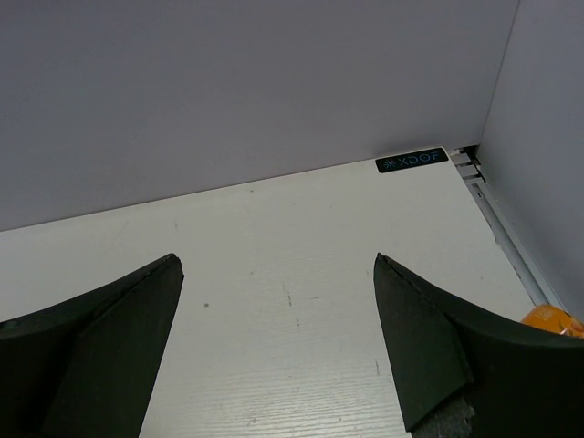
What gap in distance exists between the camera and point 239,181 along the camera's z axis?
23.66 inches

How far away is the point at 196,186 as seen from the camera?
1.973 ft

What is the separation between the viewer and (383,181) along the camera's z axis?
55.6cm

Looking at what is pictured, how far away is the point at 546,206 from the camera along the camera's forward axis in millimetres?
440

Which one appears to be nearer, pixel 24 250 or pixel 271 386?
pixel 271 386

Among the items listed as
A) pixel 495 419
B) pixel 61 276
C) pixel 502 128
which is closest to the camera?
pixel 495 419

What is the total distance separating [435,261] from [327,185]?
0.203 metres

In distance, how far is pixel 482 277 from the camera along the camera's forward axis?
0.430 metres

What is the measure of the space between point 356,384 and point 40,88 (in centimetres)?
52.6

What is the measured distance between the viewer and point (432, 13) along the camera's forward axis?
42.3 centimetres

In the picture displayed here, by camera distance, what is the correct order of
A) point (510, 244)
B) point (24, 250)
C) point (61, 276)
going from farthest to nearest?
point (24, 250)
point (61, 276)
point (510, 244)

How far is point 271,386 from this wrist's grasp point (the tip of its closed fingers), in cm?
29.5

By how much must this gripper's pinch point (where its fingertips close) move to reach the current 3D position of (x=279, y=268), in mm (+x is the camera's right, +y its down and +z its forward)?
(-11, 44, 340)

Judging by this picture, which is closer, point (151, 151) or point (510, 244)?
point (510, 244)

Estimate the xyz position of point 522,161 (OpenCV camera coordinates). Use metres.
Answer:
(0.309, -0.084, 0.475)

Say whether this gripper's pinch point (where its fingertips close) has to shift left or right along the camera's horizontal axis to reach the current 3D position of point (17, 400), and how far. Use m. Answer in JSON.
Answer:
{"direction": "left", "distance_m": 0.042}

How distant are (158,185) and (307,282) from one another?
306 millimetres

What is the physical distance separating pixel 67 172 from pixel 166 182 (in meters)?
0.149

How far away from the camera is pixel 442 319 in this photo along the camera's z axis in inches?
3.35

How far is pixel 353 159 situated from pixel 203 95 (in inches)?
10.00

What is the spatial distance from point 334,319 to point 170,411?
21.3 centimetres

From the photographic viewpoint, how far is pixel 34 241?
609 millimetres

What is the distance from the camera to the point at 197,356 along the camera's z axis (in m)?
0.432

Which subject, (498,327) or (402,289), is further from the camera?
(402,289)

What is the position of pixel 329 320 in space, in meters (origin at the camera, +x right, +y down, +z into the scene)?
(0.045, 0.116, 0.431)

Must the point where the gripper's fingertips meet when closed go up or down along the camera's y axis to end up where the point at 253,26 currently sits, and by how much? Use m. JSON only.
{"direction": "up", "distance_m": 0.250}

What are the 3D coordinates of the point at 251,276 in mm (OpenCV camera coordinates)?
(-56, 72, 489)
